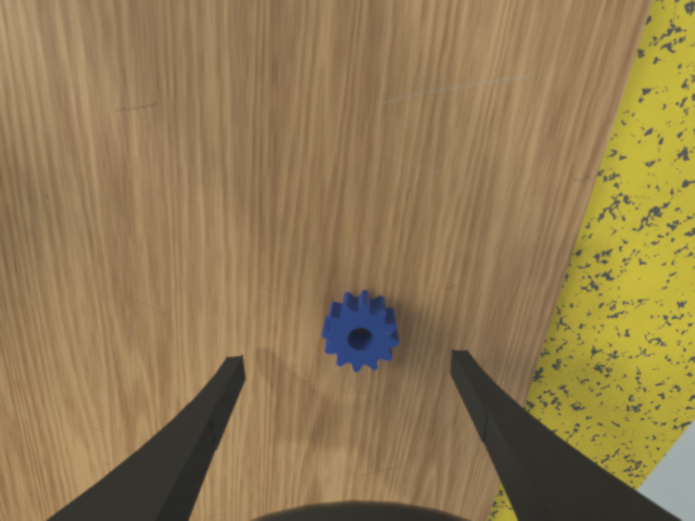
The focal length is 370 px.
1. Tell me the distance from the viewpoint to the spot at pixel (25,455). I need it in mm. Roughly is fine. Leave out the unit.
170
2. For this image, determine the depth of the gear at (358,342). I need it in mm. Roughly is fine. Leave out the unit.
135
3. Depth to the spot at pixel (632,439), please. I need it in mm. Roughly is fine. Leave out the unit.
156
4. What's the depth to the spot at pixel (73,132)? I need it in mm. Roughly is fine. Leave out the unit.
122
